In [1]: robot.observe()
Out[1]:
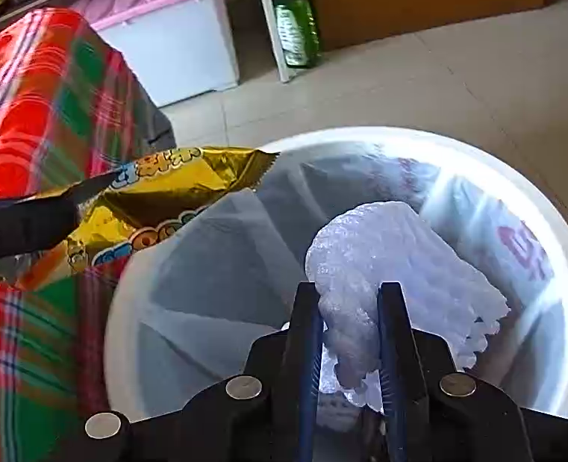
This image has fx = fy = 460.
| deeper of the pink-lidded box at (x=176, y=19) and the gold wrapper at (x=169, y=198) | The pink-lidded box |
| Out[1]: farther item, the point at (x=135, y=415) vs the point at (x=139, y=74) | The point at (x=139, y=74) |
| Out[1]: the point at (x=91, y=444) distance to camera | 68 mm |
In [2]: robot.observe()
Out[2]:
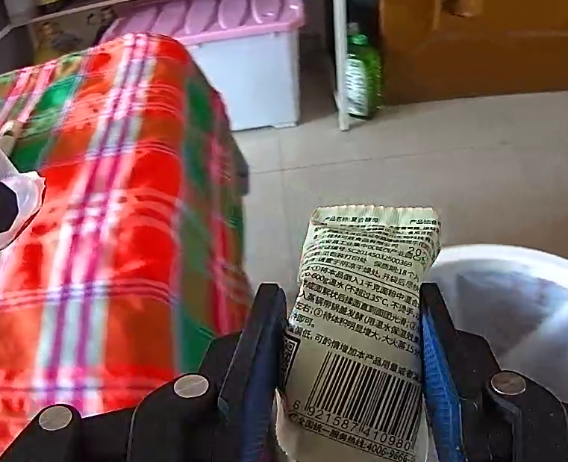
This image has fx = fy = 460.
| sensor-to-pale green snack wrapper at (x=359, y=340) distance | 105 mm |
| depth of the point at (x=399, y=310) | 110 mm |
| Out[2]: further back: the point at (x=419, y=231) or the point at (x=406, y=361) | The point at (x=419, y=231) |
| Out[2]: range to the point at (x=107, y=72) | 462 mm |
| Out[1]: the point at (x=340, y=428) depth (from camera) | 311 mm |
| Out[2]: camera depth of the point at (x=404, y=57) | 1167 mm |
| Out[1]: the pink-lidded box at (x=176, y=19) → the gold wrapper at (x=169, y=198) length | 1009 mm |
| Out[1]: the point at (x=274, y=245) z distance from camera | 321 mm |
